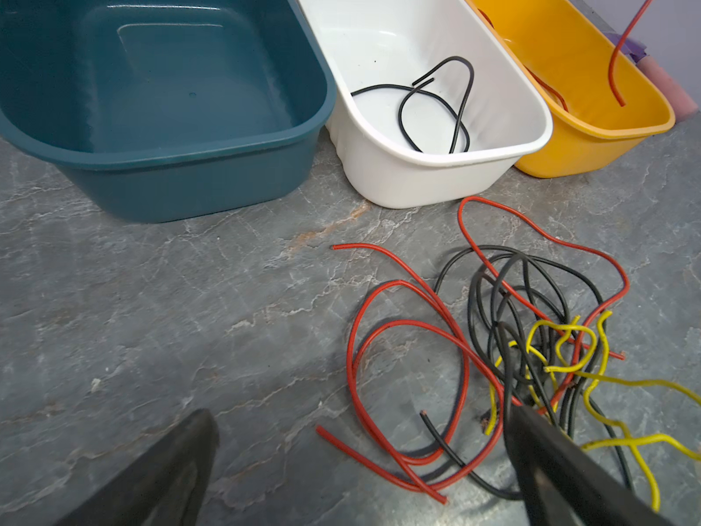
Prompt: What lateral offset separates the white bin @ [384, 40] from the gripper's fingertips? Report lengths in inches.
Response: right: 1.4 inches

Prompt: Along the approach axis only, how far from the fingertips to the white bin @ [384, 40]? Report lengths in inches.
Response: approximately 13.3 inches

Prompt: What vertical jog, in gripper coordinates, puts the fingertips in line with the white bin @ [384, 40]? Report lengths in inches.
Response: up: 5.6 inches

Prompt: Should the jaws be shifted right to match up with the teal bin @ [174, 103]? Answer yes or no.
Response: no

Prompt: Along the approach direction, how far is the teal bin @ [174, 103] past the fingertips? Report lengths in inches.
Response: approximately 7.7 inches

